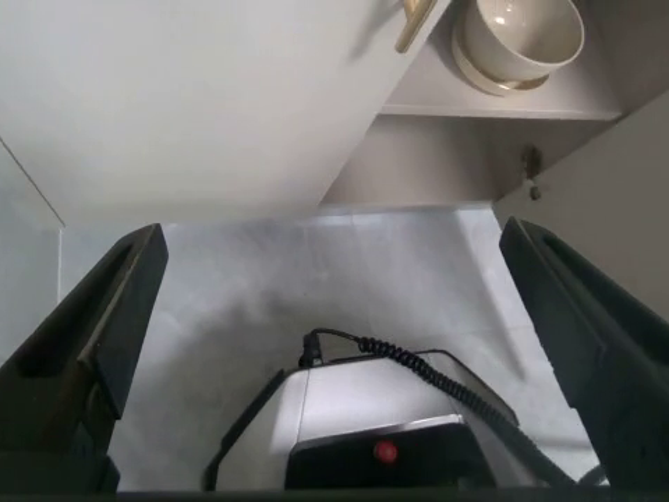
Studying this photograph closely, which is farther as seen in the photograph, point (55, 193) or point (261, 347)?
point (261, 347)

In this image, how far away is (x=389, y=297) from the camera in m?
0.931

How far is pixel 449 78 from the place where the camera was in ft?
1.919

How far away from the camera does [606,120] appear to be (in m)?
0.702

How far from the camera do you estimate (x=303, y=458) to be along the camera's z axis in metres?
0.561

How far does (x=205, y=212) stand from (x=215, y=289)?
0.173m

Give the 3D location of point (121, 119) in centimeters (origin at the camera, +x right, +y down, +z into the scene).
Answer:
(-21.2, -13.1, 43.9)

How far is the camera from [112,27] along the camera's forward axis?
32.3 centimetres

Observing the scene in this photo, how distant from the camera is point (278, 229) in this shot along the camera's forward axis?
898mm

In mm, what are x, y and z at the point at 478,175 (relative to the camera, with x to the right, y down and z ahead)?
(286, -152, 934)

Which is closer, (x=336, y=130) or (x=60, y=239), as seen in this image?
(x=336, y=130)

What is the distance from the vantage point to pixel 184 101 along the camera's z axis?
430 millimetres

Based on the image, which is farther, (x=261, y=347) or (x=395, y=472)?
(x=261, y=347)

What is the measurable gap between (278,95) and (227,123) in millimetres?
69

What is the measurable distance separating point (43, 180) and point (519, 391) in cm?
91.9

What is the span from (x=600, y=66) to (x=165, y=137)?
61.4cm

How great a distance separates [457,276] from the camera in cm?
100.1

